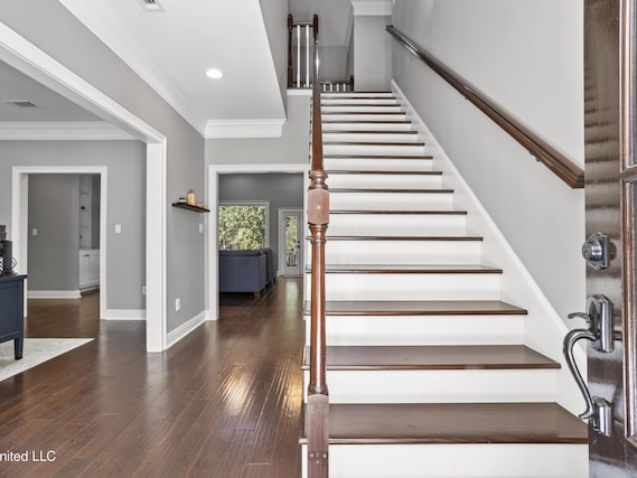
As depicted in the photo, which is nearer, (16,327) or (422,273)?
(422,273)

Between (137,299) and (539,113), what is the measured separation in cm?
509

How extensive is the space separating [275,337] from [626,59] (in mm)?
3962

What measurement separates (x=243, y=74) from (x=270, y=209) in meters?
8.00

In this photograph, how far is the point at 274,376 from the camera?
10.1ft

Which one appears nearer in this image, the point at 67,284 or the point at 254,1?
the point at 254,1

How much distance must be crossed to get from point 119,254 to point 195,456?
4.17 metres

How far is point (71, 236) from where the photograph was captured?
7.34m

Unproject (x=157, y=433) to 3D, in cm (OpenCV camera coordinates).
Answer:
(-84, 101, 219)

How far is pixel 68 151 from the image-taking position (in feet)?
18.0

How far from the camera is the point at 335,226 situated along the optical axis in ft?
9.36

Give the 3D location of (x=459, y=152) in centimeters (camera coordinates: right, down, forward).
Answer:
(97, -59, 292)

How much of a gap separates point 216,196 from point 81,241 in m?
4.46

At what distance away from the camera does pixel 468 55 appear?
2.81m

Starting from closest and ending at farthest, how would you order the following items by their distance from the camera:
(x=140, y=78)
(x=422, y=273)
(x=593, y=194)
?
(x=593, y=194) → (x=422, y=273) → (x=140, y=78)

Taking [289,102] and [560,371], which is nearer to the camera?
[560,371]

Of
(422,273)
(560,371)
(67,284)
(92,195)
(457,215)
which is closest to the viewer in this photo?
(560,371)

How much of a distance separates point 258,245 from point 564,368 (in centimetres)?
1037

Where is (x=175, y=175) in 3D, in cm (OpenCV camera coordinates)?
(-142, -63, 418)

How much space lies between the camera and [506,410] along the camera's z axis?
166cm

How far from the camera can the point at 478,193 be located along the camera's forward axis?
2.63 m

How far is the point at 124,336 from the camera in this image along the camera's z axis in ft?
14.7

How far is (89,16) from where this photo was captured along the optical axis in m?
2.50
